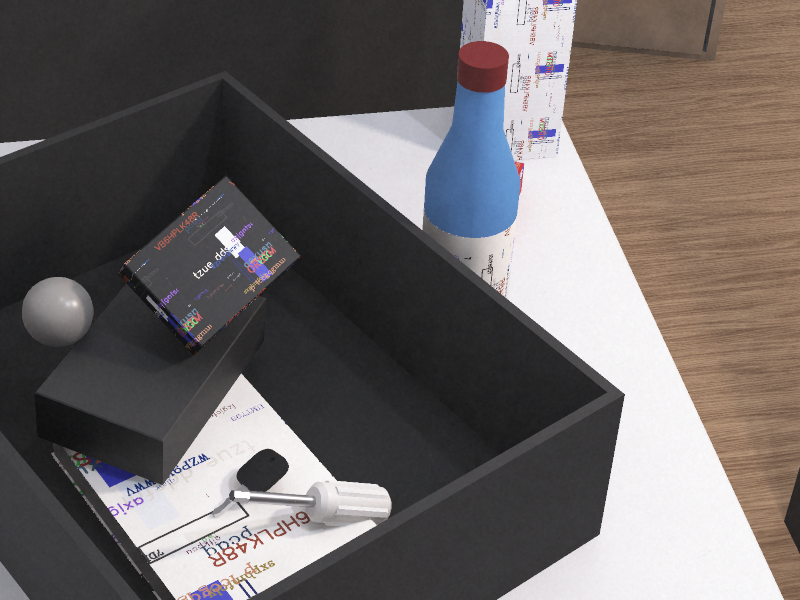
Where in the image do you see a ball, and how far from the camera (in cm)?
(57, 311), 98.1 cm

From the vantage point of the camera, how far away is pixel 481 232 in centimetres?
102.7

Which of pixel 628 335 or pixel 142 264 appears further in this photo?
pixel 628 335

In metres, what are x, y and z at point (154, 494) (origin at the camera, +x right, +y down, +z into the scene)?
(-0.146, 0.115, 0.974)

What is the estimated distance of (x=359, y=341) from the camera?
1118mm

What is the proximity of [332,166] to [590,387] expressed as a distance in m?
0.247

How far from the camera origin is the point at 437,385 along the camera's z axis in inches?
42.25

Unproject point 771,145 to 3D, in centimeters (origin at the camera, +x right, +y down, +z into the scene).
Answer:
(53.2, -22.1, 235.2)

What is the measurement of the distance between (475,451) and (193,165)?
302mm

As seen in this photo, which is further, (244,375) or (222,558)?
(244,375)

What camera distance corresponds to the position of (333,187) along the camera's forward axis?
1.079 m

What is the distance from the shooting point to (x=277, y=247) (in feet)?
3.306

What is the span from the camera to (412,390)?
1.085 m

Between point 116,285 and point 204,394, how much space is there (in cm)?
18.8

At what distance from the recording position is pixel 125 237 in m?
1.168

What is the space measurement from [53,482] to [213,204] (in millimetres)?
198

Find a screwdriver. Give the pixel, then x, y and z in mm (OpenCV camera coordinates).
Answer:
[329,502], at (-41, 117, 946)

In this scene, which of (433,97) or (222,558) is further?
(433,97)

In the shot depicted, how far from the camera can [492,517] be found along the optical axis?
2.958ft
